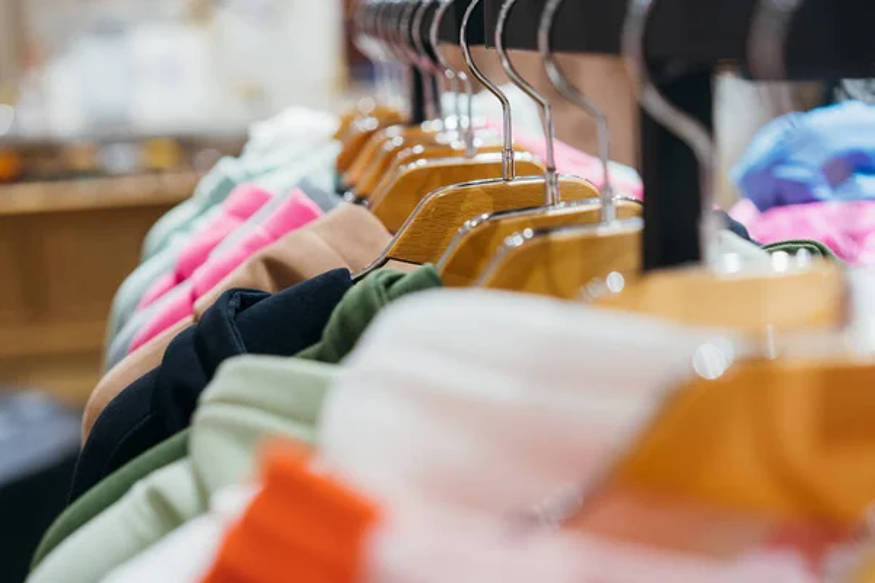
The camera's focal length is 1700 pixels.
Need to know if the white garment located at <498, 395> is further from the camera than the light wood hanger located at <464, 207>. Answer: No
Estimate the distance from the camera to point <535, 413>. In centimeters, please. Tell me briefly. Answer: Maybe 52.3 cm.
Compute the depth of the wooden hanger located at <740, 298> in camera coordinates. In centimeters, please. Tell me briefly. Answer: About 56.5 cm from the camera.
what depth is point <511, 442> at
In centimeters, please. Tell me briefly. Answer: 52.7 cm from the camera.
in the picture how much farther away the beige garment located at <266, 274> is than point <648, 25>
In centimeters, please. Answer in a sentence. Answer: Depth difference is 22.9 cm.
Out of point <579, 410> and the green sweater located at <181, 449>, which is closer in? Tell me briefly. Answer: Point <579, 410>.
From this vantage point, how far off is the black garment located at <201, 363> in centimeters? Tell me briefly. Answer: Close to 71.5 cm.
